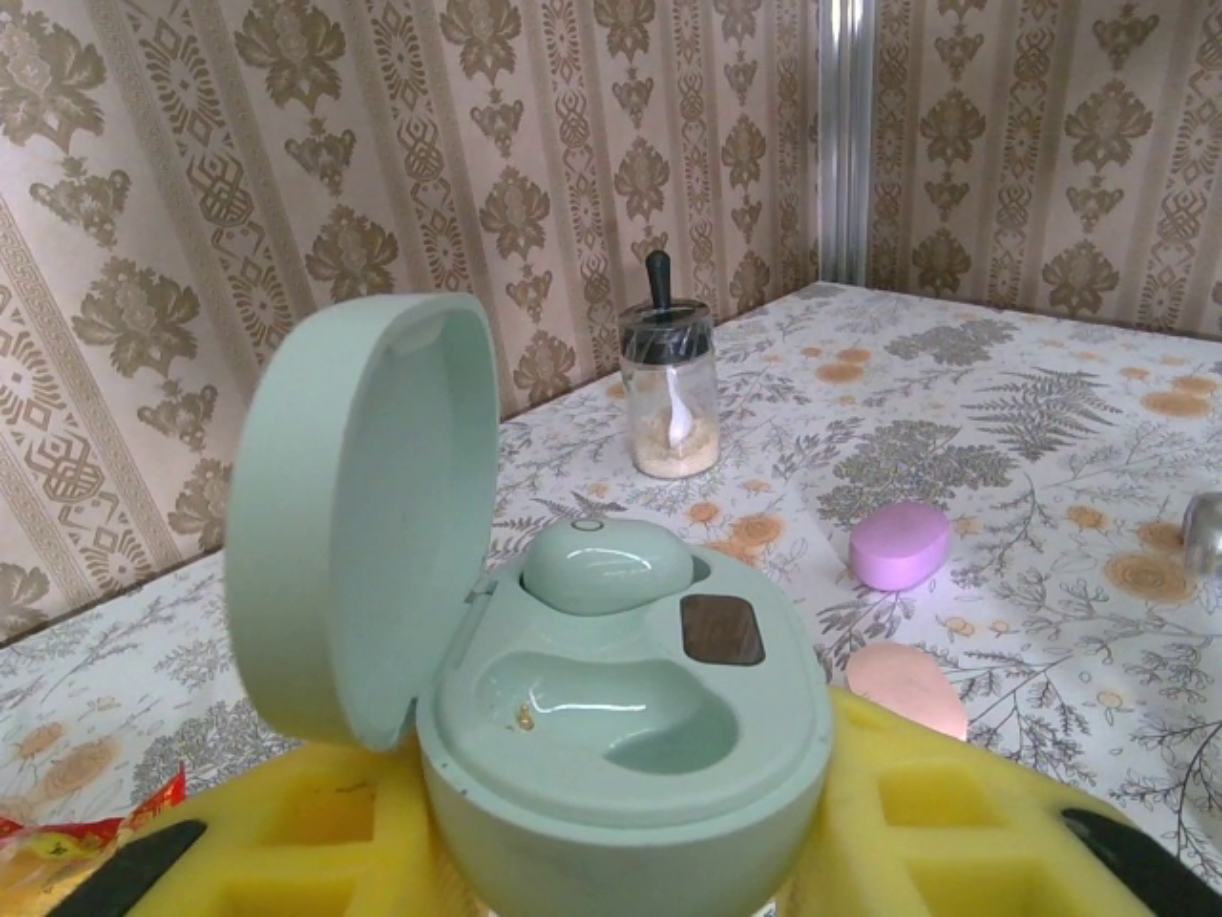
Q1. In actual dimensions, is the seated earbud or the lilac case at (902, 543) shorter in length?
A1. seated earbud

Q2. Vertically in the frame, which direction is the mint charging case at (652, 749) from the seated earbud: down or up?
A2. down

Q3. Horizontally in the photo, is the path from the lilac case at (902, 543) to the seated earbud to the right or to the left?
A3. left

Q4. With the mint charging case at (652, 749) as the goal, is the required motion of the lilac case at (902, 543) to the left or to the right in the image?
A4. left

Q5. Is the lilac case at (902, 543) farther from the camera than the seated earbud? Answer farther if so, closer if not.
A5. farther

Q6. Does moving the mint charging case at (652, 749) to where the lilac case at (902, 543) is mean moving it farther from the camera or closer to the camera?
A6. farther

